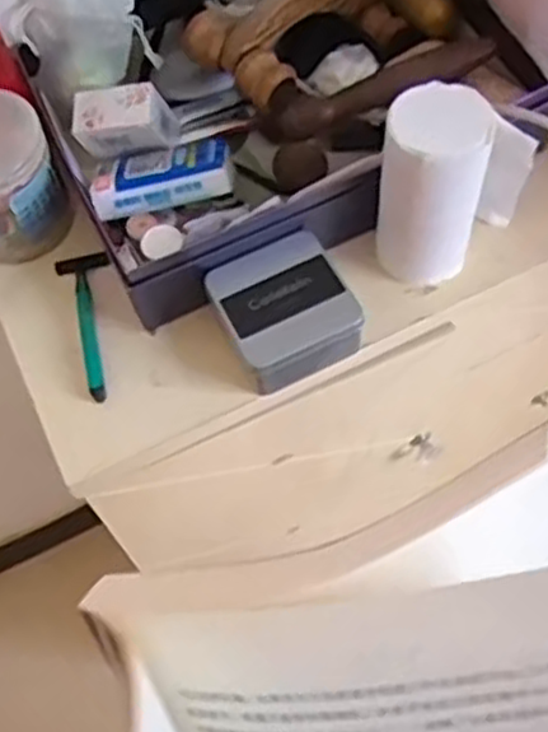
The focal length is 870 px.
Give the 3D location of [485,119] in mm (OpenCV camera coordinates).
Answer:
(130, -152, 534)

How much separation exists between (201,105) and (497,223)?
0.264 metres

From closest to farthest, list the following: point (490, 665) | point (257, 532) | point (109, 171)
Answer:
1. point (490, 665)
2. point (109, 171)
3. point (257, 532)

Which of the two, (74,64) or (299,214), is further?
(74,64)

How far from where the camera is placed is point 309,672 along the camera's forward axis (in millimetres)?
217

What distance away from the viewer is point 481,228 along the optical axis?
0.662 metres

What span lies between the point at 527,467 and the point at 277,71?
0.499 metres

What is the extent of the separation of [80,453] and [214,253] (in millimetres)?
166

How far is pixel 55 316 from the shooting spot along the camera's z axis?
0.654 metres

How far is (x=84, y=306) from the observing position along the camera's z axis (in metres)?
0.641

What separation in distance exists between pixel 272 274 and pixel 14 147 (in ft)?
0.675

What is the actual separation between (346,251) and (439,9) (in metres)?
0.224

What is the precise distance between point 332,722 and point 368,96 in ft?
1.721

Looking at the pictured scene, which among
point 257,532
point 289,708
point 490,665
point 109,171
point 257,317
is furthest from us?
point 257,532

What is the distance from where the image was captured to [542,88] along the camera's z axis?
2.070ft

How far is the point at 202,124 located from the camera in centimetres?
71.7

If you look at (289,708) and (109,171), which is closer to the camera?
(289,708)

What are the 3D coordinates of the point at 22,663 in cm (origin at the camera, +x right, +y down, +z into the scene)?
(-47.7, 56.3, 166.2)

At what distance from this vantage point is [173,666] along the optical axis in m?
0.235

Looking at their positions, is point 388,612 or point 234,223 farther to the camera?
point 234,223

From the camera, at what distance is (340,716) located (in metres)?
0.221

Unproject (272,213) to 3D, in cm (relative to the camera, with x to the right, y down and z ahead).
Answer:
(-0.1, -10.7, 60.5)

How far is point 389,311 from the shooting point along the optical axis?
2.117ft
